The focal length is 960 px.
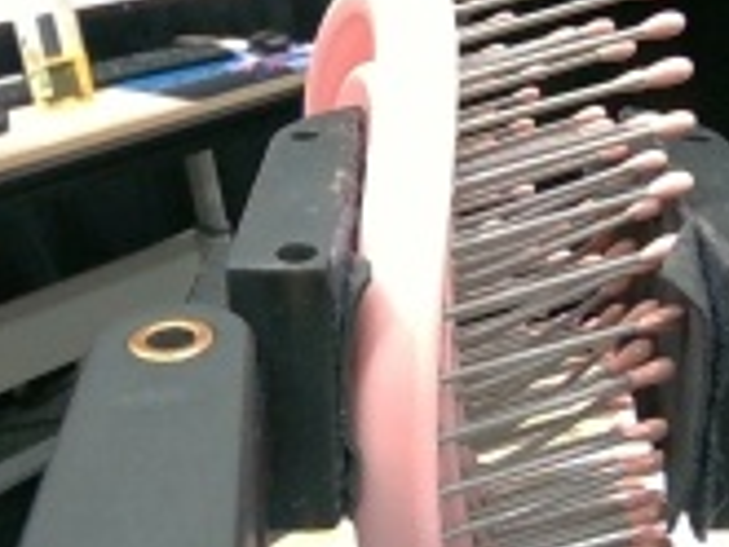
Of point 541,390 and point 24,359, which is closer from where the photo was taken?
point 541,390

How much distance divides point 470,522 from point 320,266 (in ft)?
0.099

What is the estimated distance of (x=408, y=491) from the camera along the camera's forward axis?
0.088 metres

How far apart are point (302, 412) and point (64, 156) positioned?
3.606 feet

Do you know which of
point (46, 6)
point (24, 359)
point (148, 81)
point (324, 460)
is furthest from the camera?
point (24, 359)

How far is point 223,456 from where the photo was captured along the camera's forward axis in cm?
6.6

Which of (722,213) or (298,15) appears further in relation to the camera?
(298,15)

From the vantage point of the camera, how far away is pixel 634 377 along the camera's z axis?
3.71 inches

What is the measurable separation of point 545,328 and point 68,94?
1389mm

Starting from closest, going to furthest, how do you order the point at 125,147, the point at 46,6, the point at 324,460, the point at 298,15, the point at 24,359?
the point at 324,460 < the point at 125,147 < the point at 46,6 < the point at 24,359 < the point at 298,15

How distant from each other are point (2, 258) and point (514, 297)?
190.4 cm

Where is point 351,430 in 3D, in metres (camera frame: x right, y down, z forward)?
(-0.001, 0.015, 0.090)

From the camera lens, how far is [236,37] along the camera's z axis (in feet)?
6.228

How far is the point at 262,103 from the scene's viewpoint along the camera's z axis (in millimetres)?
1251

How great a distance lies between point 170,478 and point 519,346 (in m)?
0.046

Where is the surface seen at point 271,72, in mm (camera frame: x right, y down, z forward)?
(-134, -294, 1404)

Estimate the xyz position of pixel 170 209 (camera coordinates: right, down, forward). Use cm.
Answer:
(-37.8, -12.7, 191.1)

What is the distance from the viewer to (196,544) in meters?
0.059

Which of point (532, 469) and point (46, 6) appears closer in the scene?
point (532, 469)

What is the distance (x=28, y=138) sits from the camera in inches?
48.49

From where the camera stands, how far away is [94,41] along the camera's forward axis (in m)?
1.699

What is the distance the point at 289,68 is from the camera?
143.5cm
